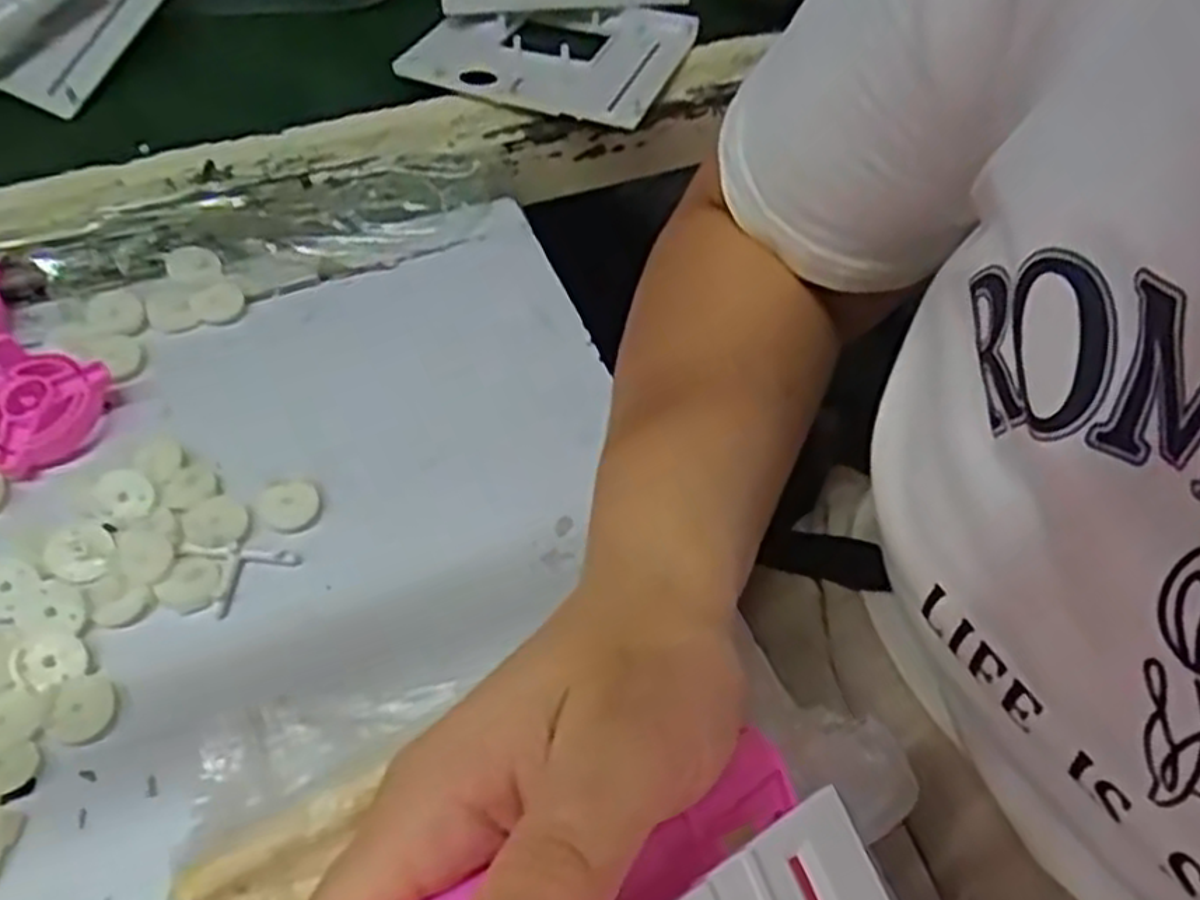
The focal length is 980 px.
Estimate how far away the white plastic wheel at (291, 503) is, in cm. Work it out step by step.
Edge pixels: (253, 506), (322, 506)
Physical span: about 2.7 cm
Apparent span = 322 - 253 = 69 px
Depth = focal length * physical span / apparent span = 980 * 2.7 / 69 = 38.3 cm
